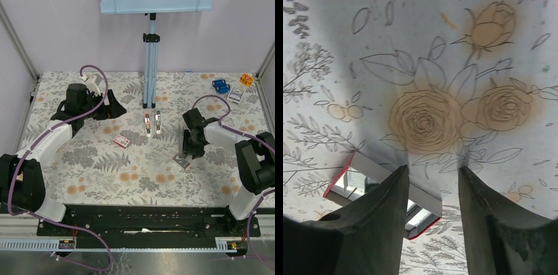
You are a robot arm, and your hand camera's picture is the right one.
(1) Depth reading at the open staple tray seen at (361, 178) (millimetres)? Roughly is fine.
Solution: It's roughly 159 millimetres from the lens.
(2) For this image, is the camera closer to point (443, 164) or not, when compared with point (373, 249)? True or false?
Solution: false
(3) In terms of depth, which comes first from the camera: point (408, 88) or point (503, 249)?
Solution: It's point (503, 249).
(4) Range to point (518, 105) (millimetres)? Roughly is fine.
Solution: The depth is 121 millimetres.
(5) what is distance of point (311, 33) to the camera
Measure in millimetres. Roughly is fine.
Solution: Close to 113 millimetres.
